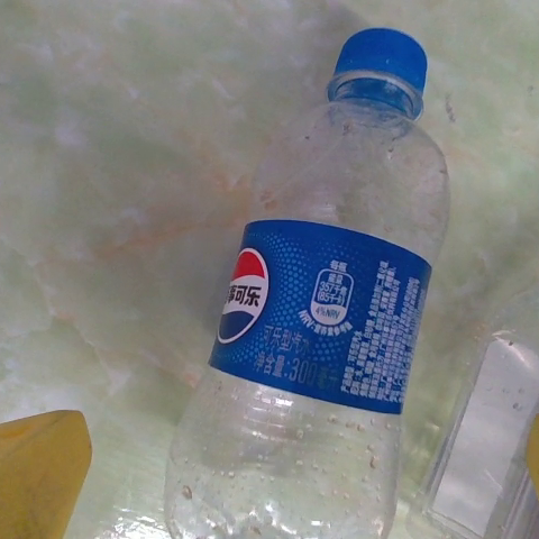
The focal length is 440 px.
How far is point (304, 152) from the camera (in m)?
0.125
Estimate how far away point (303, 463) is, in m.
0.101
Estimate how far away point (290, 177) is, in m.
0.122
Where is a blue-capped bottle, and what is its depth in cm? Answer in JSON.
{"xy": [285, 449], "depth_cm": 10.2}
